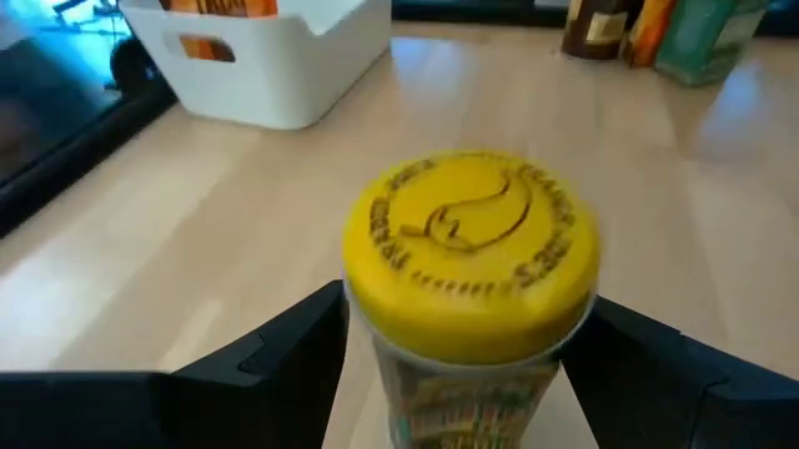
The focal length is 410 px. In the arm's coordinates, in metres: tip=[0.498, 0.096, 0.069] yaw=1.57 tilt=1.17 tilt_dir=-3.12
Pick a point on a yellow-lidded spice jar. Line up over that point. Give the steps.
Yellow-lidded spice jar: pixel (471, 270)
Going straight down, the gripper lands at: (440, 299)
Error right in the image ~ 0.003 m
Error up in the image ~ -0.023 m, after correcting for the viewing angle (in raw pixels, the point is above the landing spot)
Image right, in the arm's axes = (cos(yaw), sin(yaw)) = (cos(1.57), sin(1.57)) = (0.001, 1.000)
Image up, in the arm's axes = (-sin(yaw), cos(yaw)) = (-1.000, 0.001)
Move = error right * image right + error up * image up = 0.003 * (0.001, 1.000) + (-0.023) * (-1.000, 0.001) = (0.023, 0.003) m
Goal = tip + move = (0.498, 0.096) + (0.023, 0.003) = (0.521, 0.099) m
Length of the move = sqrt(0.023**2 + 0.003**2) = 0.023 m
Already lined up (within 0.02 m)? 0.023 >= 0.02, so no
